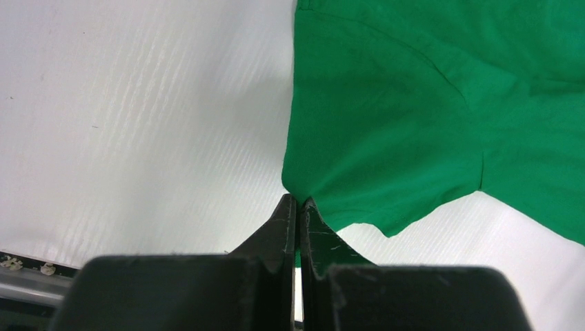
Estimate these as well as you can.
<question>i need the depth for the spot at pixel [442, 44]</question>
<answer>~20.6 cm</answer>
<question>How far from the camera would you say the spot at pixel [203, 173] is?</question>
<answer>~21.3 cm</answer>
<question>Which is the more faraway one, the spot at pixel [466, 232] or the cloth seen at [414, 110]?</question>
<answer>the spot at pixel [466, 232]</answer>
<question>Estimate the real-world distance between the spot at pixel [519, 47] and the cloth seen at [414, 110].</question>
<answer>~9.3 cm</answer>
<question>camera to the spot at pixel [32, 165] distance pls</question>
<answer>~19.3 cm</answer>
